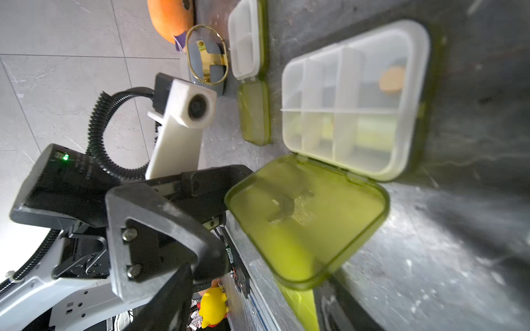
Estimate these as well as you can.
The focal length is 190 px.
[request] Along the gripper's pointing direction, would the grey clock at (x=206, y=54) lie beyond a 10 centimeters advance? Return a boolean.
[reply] true
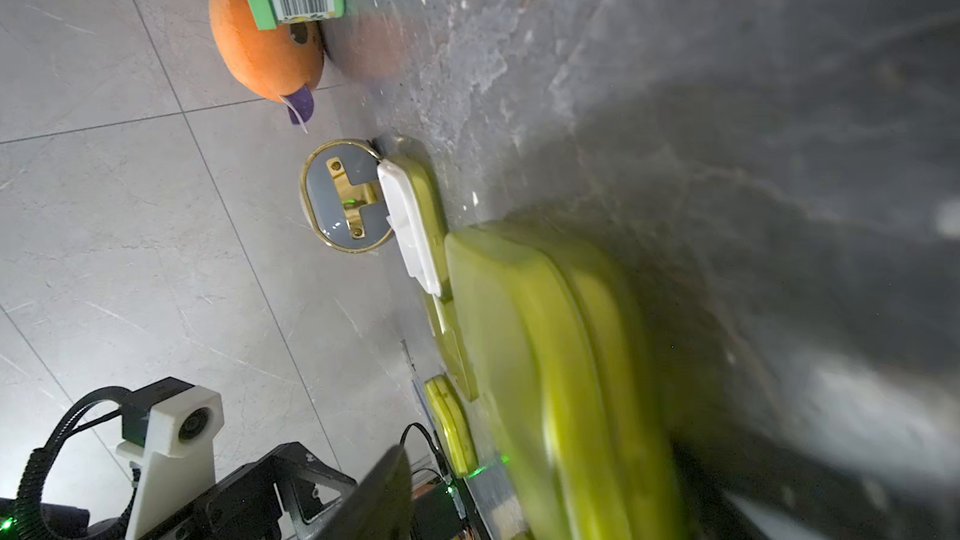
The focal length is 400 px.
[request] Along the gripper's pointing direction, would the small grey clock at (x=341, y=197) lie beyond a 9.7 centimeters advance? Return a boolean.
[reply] true
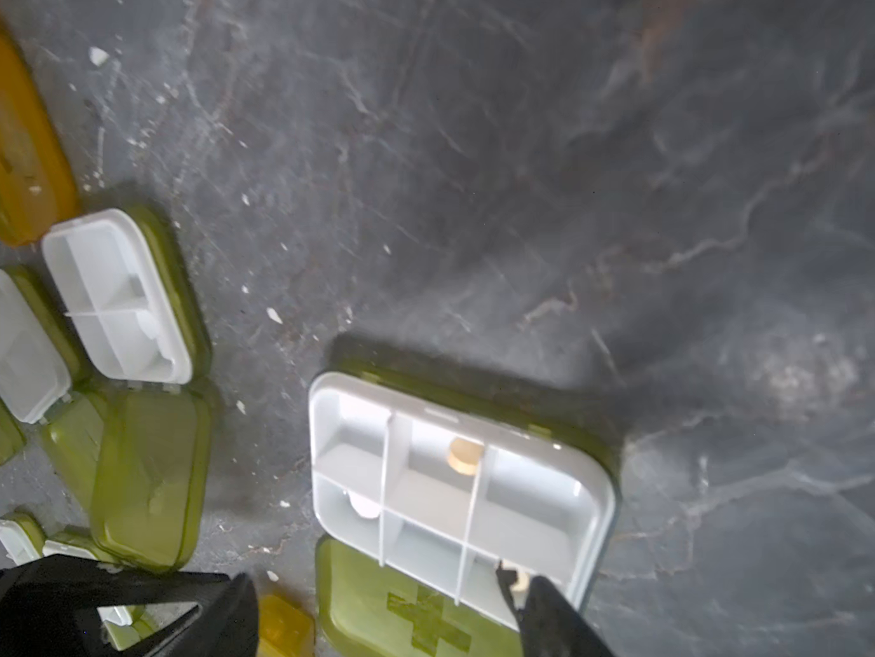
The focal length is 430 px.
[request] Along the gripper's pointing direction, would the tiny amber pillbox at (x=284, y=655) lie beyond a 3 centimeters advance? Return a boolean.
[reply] true
